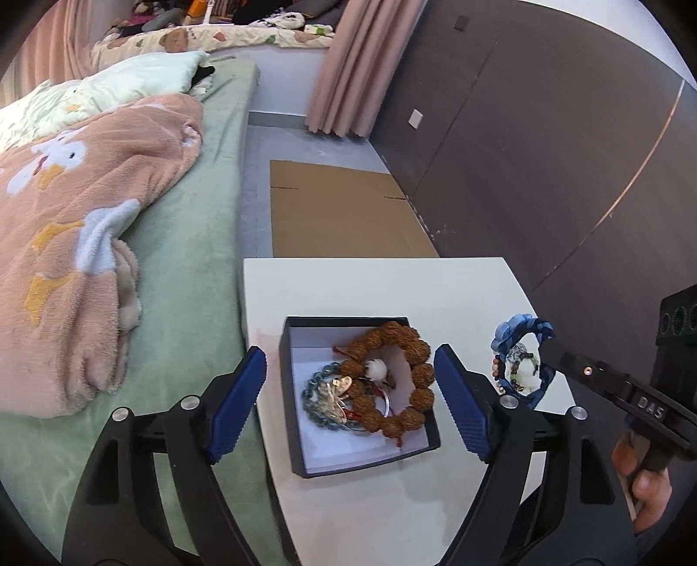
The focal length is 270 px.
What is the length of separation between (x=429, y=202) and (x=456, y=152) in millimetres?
280

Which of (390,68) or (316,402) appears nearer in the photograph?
(316,402)

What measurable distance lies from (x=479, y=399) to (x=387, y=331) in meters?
0.147

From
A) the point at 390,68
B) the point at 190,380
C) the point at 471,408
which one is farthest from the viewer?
the point at 390,68

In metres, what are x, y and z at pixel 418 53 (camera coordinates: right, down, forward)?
(0.397, -1.291, 1.089)

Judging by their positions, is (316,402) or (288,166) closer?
(316,402)

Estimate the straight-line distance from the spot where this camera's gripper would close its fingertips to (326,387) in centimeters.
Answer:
10.8

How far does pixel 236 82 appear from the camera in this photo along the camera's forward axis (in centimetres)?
69.2

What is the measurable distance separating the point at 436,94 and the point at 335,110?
0.605 meters

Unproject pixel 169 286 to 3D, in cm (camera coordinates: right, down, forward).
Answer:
(-18.9, 0.7, 23.7)

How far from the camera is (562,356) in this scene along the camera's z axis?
5.13 inches

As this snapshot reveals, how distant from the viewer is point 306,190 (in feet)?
3.780

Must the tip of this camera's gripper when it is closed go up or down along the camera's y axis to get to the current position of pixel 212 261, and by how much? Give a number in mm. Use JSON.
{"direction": "up", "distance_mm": 55}

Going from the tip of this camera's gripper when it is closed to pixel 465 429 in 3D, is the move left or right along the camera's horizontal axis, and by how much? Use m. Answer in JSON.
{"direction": "right", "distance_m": 0.040}

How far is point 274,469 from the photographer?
0.560ft

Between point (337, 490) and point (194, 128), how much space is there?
568 millimetres

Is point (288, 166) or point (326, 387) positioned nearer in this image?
point (326, 387)

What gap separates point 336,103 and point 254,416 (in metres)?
1.587

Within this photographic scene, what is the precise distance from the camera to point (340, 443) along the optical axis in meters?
0.199

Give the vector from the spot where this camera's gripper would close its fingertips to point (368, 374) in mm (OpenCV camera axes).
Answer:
(17, 44, 83)

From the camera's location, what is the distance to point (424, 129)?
3.780 ft

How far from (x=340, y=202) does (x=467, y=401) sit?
115.6 cm

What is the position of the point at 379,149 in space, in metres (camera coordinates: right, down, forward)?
(0.196, -0.829, 1.573)

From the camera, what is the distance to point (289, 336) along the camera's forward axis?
185mm

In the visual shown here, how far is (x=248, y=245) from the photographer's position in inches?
34.40

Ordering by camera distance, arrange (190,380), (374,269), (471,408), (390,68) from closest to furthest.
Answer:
1. (471,408)
2. (190,380)
3. (374,269)
4. (390,68)

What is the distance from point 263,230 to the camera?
0.935m
